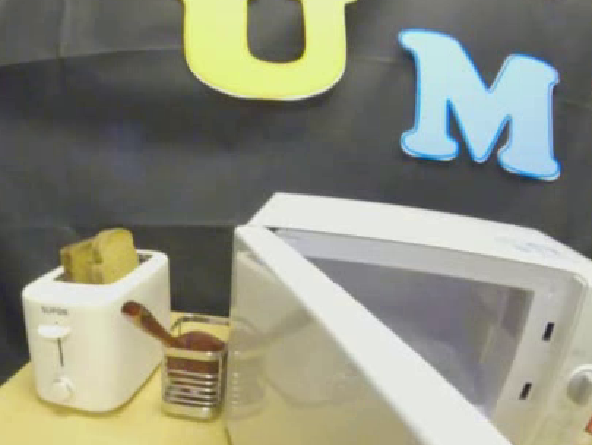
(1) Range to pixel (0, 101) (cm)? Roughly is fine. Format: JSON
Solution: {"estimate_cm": 77}
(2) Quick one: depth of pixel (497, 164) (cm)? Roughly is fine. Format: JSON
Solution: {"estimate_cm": 96}
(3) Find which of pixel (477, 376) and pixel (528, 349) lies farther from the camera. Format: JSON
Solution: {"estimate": "pixel (477, 376)"}
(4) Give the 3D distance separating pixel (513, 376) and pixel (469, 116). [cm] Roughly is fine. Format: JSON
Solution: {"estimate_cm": 67}
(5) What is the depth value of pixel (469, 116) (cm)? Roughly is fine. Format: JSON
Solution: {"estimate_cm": 95}
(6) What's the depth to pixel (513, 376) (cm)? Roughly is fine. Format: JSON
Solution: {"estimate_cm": 47}
